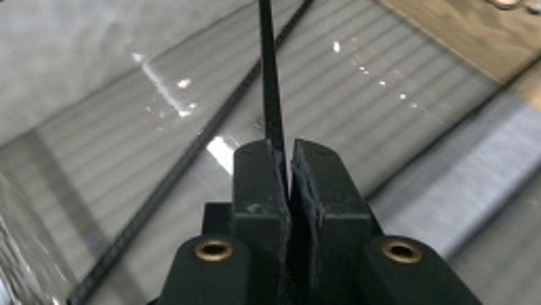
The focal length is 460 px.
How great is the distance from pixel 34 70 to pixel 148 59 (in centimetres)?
6.3

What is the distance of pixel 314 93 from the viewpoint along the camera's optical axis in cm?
24.5

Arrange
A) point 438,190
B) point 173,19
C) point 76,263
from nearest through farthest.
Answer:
point 76,263 < point 438,190 < point 173,19

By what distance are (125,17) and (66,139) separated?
0.069 m

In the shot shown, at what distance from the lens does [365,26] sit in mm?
271

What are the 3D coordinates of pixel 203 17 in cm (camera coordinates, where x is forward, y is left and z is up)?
(26.0, 3.9, 7.8)

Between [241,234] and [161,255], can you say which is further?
[161,255]

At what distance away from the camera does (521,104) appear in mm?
244

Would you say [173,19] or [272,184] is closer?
[272,184]

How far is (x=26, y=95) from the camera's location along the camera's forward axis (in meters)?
0.214

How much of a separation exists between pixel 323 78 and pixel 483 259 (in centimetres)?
11.6

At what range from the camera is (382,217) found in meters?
0.210

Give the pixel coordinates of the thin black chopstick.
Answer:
(268, 57)

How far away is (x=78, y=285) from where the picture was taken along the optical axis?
0.192m

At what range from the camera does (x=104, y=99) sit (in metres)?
0.239

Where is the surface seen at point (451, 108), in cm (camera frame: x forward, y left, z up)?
(24.1, -9.2, 2.3)

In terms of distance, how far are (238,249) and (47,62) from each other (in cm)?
18.2

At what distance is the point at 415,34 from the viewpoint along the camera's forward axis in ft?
0.879
